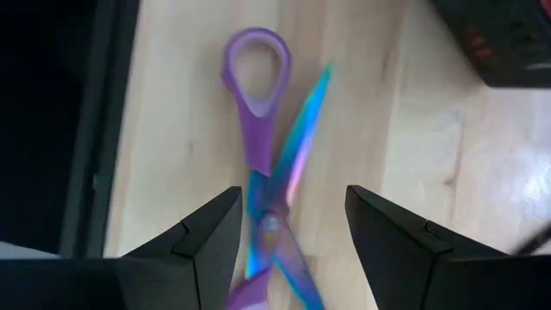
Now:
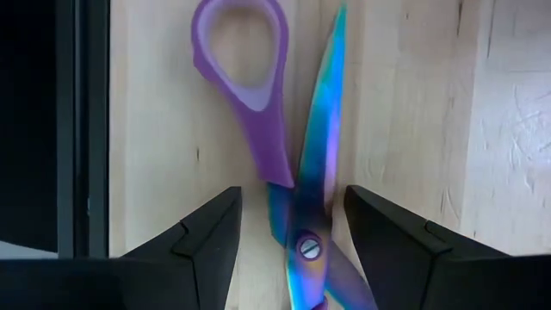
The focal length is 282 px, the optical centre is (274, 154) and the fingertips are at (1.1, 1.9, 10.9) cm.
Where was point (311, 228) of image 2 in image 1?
[274, 209]
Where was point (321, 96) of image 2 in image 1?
[304, 117]
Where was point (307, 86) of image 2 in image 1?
[290, 110]
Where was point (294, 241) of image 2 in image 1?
[259, 218]
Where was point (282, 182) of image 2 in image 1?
[263, 172]
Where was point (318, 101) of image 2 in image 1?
[302, 119]
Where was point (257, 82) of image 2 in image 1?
[262, 98]
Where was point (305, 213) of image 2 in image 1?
[271, 197]
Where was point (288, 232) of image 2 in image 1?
[257, 211]
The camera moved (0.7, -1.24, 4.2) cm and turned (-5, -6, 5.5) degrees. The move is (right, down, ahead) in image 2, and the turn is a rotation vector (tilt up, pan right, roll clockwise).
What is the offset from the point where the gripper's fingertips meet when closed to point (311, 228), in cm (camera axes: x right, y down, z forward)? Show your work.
Same point in image 1: (274, 209)
Lens distortion: small
With the camera's turn undone = (274, 209) rotated by (5, 6, -5.5) degrees = (307, 182)
Disparity in y = 182 - 228 = -46 px
Pixels from centre = 182 - 154 = 28 px
Depth = (focal length * move down - pixels from centre * move ahead) / disparity = (282 * (-1.24) - 28 * 4.2) / (-46) = (-349.68 - 117.6) / (-46) = -467.28 / (-46) = 10.2 cm
Right of the camera = (x - centre x) * depth / focal length = (311 - 274) * 10.2 / 282 = 1.3 cm
Down from the camera = (y - centre y) * depth / focal length = (228 - 154) * 10.2 / 282 = 2.7 cm
From the fingertips = (right, down, depth) - fingertips = (1.3, 2.7, 10.2) - (1.1, 1.9, 10.9) = (0.2, 0.8, -0.7) cm
Between the fingers? yes
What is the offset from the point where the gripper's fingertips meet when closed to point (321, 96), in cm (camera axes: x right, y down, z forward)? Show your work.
Same point in image 1: (304, 117)
Lens distortion: small
With the camera's turn undone = (304, 117) rotated by (5, 6, -5.5) degrees = (330, 87)
Disparity in x = 330 - 321 = 9 px, too small to triangulate
Depth by eye ≈ 9.8 cm
Right of the camera = (x - centre x) * depth / focal length = (321 - 274) * 9.8 / 282 = 1.6 cm
Down from the camera = (y - centre y) * depth / focal length = (96 - 154) * 9.8 / 282 = -2.0 cm
From the fingertips = (right, down, depth) - fingertips = (1.6, -2.0, 9.8) - (1.1, 1.9, 10.9) = (0.5, -3.9, -1.1) cm
Between the fingers? no
